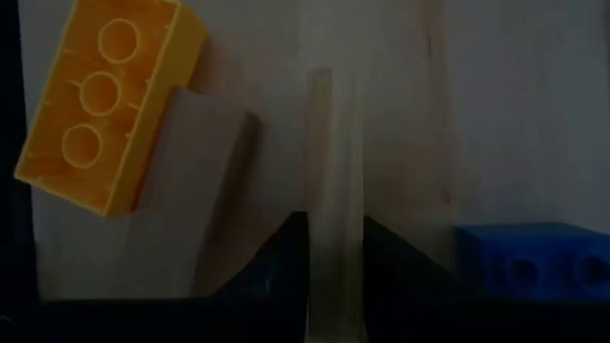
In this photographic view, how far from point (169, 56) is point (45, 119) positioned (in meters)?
0.04

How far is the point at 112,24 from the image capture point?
0.289 feet

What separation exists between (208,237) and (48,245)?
63 mm

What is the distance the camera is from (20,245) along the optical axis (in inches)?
4.54

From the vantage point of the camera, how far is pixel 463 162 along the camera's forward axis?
0.10 meters

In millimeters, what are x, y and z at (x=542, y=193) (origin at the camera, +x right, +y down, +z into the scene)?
(67, 6, 97)

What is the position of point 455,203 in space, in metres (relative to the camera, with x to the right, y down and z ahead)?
(0.044, 0.009, 0.100)

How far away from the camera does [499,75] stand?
0.10 metres

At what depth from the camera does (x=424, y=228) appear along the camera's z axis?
10.1 cm

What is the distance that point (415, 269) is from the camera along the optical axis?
69 mm

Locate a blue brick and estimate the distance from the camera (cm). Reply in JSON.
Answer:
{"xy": [534, 261], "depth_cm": 7.9}

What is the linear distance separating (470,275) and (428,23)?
0.07 meters

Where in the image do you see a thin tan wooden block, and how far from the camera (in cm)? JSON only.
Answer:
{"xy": [333, 157], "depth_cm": 9.2}

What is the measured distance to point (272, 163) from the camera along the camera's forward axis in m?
0.11

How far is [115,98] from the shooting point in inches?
3.57

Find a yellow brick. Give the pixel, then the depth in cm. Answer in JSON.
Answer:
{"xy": [103, 97], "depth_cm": 9.1}

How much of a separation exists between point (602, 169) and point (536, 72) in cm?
3.3
